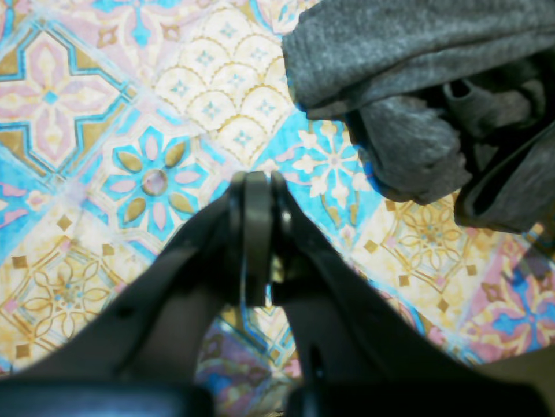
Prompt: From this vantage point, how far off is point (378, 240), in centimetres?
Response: 24.6

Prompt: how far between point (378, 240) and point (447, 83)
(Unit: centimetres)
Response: 11.4

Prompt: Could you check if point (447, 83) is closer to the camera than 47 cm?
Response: yes

